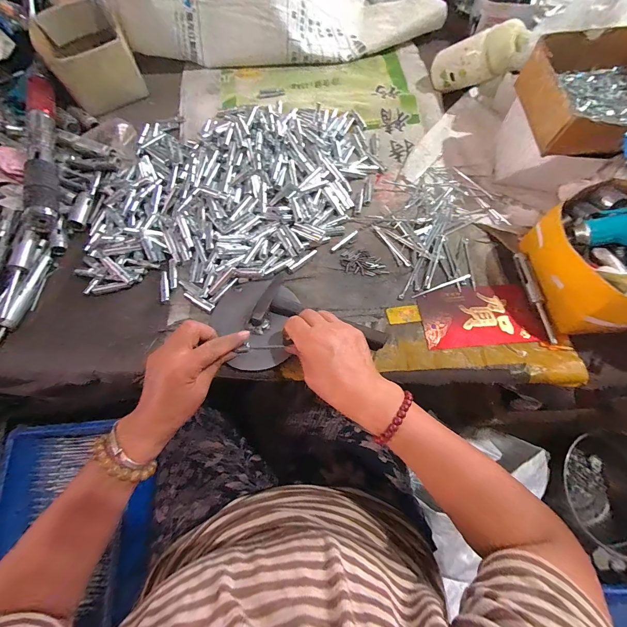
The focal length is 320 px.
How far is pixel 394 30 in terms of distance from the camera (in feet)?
2.084

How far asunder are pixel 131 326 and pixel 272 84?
529mm

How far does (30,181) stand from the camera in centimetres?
46.7

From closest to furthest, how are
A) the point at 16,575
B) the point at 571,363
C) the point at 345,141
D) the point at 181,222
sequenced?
the point at 16,575, the point at 571,363, the point at 181,222, the point at 345,141

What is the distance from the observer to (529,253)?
46.0cm

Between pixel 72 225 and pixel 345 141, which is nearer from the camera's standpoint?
pixel 72 225

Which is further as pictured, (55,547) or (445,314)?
(445,314)

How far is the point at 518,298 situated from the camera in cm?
44.6

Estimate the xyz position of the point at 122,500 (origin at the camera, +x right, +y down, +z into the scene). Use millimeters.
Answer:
(-210, 205, 350)

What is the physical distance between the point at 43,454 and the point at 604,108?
1152mm

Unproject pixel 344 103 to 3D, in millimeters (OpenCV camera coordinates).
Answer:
(60, -406, 613)

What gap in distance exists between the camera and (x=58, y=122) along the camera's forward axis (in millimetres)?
550

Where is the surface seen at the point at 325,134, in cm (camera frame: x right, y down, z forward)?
(2.1, -31.5, 56.0)

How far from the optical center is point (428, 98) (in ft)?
1.958

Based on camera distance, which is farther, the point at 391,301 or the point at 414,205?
the point at 414,205

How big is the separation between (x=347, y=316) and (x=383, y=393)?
138mm

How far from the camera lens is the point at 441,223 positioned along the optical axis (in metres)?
0.487

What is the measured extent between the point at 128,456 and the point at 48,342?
21.7 centimetres

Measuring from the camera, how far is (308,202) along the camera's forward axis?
50.1 cm

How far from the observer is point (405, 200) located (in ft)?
1.707

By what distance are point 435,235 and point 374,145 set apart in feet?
0.716

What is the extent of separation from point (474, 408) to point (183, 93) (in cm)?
95.1

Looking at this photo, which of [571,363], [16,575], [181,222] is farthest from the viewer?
[181,222]
